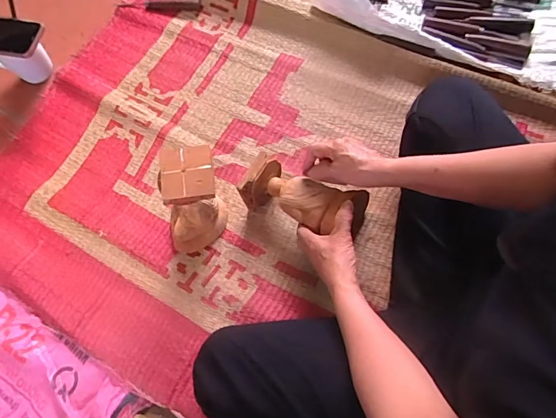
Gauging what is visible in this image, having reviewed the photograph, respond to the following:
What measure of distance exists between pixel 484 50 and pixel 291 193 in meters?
0.446

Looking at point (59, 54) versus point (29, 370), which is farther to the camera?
point (59, 54)

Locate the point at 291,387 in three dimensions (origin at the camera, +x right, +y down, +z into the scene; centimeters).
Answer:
(1.5, 20.6, 49.9)

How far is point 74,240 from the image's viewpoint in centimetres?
73.2

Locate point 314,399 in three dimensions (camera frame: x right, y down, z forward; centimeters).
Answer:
(4.2, 21.5, 48.8)

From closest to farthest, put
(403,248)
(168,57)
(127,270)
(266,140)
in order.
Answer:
(403,248), (127,270), (266,140), (168,57)

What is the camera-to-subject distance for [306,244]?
0.628 metres

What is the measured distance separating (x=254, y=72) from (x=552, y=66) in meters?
0.526

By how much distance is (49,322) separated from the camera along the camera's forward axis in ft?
2.250

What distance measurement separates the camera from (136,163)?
0.787 meters

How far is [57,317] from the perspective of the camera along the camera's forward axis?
0.681m

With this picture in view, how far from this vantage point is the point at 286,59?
2.717ft

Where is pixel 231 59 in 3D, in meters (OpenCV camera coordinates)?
(-0.091, -0.294, 0.849)

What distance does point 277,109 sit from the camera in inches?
31.57

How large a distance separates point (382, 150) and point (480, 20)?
313 mm

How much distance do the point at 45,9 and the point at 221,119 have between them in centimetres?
50.3

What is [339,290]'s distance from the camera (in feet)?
1.784

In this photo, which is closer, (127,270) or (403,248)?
(403,248)

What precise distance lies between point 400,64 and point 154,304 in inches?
23.29

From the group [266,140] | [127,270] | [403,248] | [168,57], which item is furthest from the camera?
[168,57]

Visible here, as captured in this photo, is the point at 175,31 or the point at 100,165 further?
the point at 175,31

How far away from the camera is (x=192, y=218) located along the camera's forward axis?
0.666m

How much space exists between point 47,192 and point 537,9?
94.7 cm
